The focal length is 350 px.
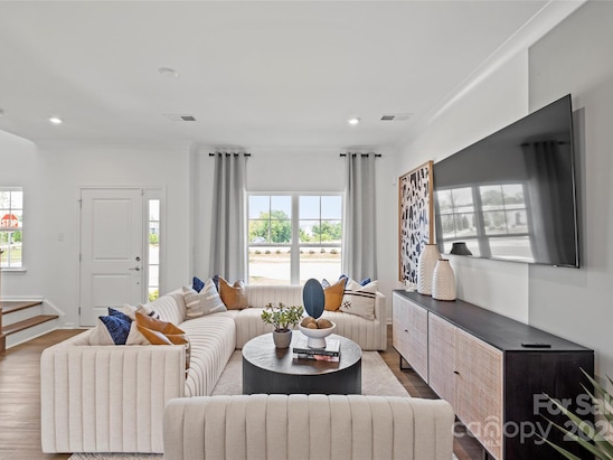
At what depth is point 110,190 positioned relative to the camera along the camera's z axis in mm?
4916

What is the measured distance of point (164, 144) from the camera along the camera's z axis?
193 inches

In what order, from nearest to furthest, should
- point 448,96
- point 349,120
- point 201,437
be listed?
point 201,437 < point 448,96 < point 349,120

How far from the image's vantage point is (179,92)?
3132 millimetres

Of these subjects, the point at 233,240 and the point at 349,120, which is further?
the point at 233,240

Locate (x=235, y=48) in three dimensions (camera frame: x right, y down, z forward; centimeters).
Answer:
(-49, -125, 239)

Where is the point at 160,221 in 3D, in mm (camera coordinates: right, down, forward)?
(-2101, -130, 4915)

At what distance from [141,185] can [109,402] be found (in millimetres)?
3545

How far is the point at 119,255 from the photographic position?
16.0 feet

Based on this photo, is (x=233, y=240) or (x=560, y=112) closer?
(x=560, y=112)

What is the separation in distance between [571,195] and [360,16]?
4.95 feet

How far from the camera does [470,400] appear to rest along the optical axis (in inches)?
83.4

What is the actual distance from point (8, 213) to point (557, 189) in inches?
265

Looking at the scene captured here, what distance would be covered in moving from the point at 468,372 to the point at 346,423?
1.33 m

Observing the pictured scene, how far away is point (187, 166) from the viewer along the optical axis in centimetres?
491

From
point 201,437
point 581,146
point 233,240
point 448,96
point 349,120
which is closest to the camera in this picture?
point 201,437

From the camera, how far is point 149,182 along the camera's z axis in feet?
16.1

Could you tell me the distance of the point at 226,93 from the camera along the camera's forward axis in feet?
10.4

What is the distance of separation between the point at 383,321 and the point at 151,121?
356 centimetres

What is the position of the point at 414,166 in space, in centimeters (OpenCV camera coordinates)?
(137, -82, 452)

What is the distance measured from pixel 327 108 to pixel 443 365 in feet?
8.38

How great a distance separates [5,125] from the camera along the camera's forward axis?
4113 millimetres

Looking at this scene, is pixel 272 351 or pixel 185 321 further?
pixel 185 321
